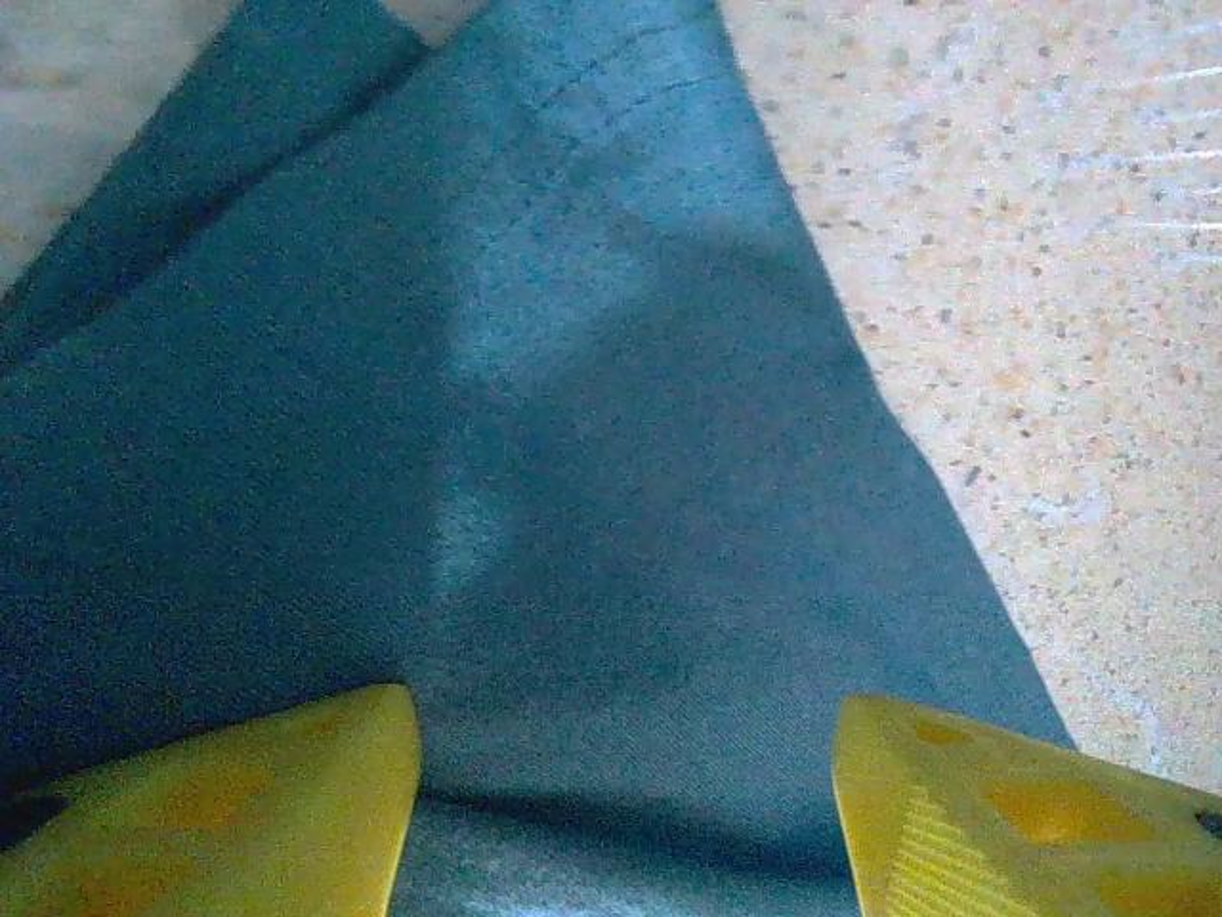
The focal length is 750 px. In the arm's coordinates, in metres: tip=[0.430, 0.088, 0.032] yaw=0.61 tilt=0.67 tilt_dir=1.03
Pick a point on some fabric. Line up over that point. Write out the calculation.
Fabric: at (489, 411)
Going straight down, the gripper lands at: (546, 670)
Gap right in the image ≈ -0.008 m
Gap up in the image ≈ 0.040 m
Image right, in the arm's axes = (cos(yaw), sin(yaw)) = (cos(0.61), sin(0.61)) = (0.820, 0.573)
Image up, in the arm's axes = (-sin(yaw), cos(yaw)) = (-0.573, 0.820)
Move = gap right × image right + gap up × image up = -0.008 × (0.820, 0.573) + 0.040 × (-0.573, 0.820) = (-0.029, 0.028) m
Goal = tip + move = (0.430, 0.088) + (-0.029, 0.028) = (0.401, 0.116) m
Distance to move = √((-0.029)² + 0.028²) = 0.040 m
Lined up to begin with (within 0.02 m)? 0.040 ≥ 0.02, so no
